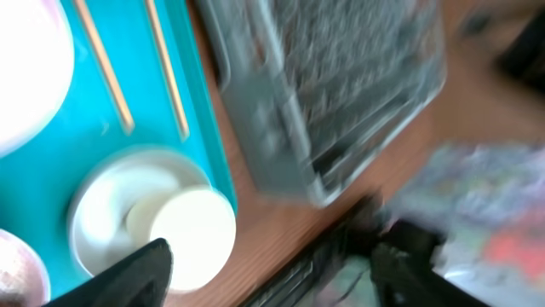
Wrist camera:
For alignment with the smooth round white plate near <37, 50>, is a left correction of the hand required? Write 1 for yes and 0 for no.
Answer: 1
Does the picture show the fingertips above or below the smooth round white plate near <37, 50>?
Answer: below
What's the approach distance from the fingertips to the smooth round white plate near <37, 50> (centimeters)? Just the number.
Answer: 15.5
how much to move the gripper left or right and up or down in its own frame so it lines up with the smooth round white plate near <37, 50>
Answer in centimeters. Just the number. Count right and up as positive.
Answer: -18.4, 5.1
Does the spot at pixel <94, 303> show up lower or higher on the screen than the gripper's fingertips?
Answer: lower
